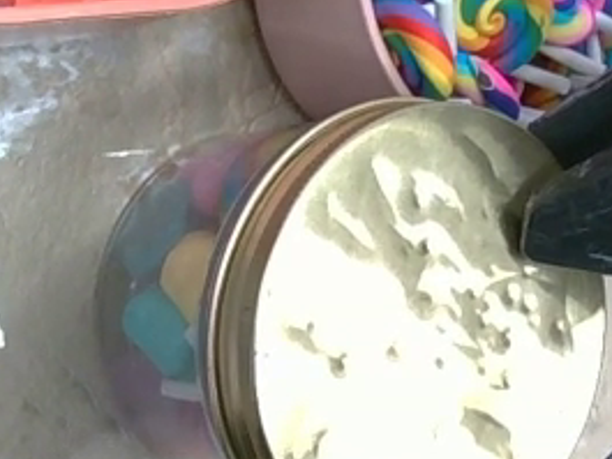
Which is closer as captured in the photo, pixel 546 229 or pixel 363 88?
pixel 546 229

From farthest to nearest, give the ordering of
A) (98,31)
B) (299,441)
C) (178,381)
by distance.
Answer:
(98,31), (178,381), (299,441)

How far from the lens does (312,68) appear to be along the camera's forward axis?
7.62 inches

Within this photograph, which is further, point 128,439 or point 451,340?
point 128,439

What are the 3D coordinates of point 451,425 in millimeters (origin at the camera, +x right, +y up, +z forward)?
(26, -35, 156)

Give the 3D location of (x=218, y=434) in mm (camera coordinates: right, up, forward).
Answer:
(-14, -33, 144)

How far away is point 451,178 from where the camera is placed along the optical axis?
0.156m

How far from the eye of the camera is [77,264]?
0.187 m

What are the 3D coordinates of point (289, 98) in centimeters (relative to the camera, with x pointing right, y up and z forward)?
(-0.4, 3.0, 21.6)

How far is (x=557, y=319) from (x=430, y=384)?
0.032 m

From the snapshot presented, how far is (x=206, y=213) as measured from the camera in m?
0.159

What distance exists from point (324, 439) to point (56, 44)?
3.81 inches

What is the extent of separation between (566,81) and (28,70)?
4.57 inches

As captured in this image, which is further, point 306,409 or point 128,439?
point 128,439

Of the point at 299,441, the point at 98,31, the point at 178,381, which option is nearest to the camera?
the point at 299,441

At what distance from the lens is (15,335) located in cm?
17.9

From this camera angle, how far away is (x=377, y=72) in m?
0.178

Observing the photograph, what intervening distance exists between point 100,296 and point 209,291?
53 mm

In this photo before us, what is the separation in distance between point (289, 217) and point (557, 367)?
6.5 centimetres

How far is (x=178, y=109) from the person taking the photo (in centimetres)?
19.9

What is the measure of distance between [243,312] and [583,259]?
6.2cm

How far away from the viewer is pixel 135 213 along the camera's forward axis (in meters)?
0.184

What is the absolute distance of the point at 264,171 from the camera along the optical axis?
147 millimetres
